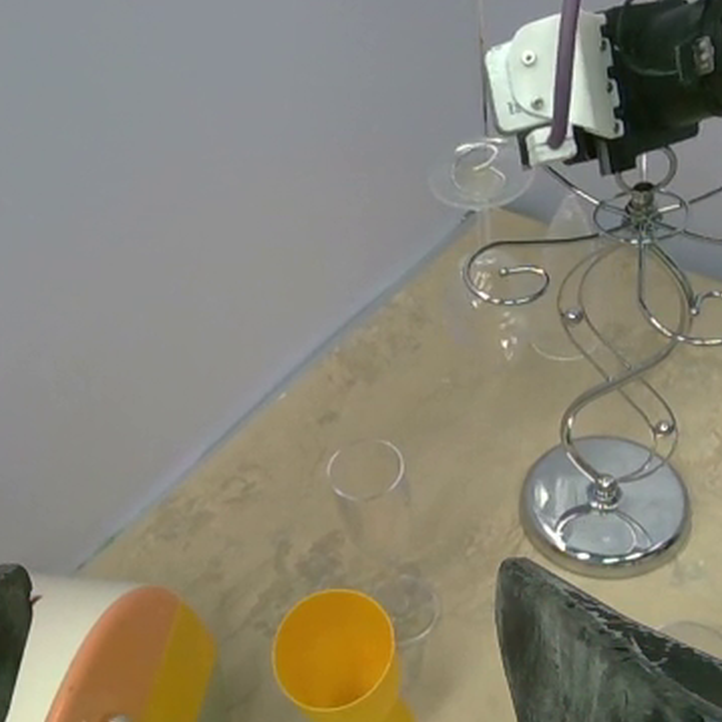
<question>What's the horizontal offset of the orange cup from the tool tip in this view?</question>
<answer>About 3.4 cm right, I think.</answer>
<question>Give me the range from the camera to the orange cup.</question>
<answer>The camera is 57.4 cm from the orange cup.</answer>
